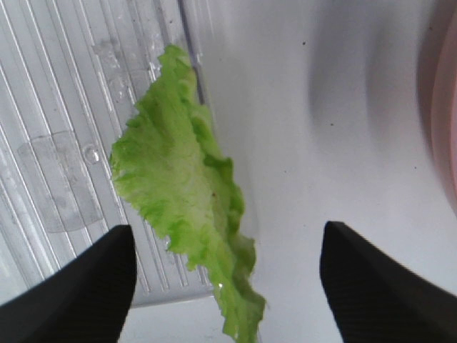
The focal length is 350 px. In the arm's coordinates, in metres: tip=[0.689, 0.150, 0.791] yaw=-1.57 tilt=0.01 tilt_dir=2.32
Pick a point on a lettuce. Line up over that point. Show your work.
Lettuce: pixel (172, 171)
Where the gripper would land: (225, 177)
Error right in the image ≈ -0.025 m
Error up in the image ≈ 0.007 m
Image right, in the arm's axes = (cos(yaw), sin(yaw)) = (cos(-1.57), sin(-1.57)) = (0.001, -1.000)
Image up, in the arm's axes = (-sin(yaw), cos(yaw)) = (1.000, 0.001)
Move = error right × image right + error up × image up = -0.025 × (0.001, -1.000) + 0.007 × (1.000, 0.001) = (0.007, 0.025) m
Goal = tip + move = (0.689, 0.150) + (0.007, 0.025) = (0.696, 0.175) m
Length of the move = √(0.007² + 0.025²) = 0.026 m
Already lined up (within 0.02 m)? 0.026 ≥ 0.02, so no
